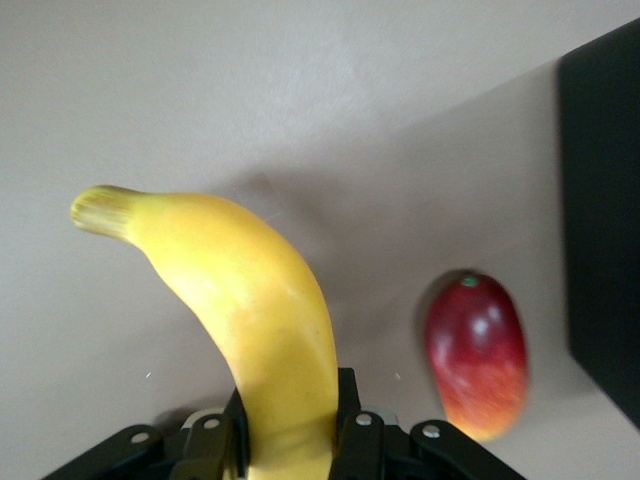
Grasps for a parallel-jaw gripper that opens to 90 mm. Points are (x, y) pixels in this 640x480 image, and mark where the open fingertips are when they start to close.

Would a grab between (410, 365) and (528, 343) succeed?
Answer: Yes

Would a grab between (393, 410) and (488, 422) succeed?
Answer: No

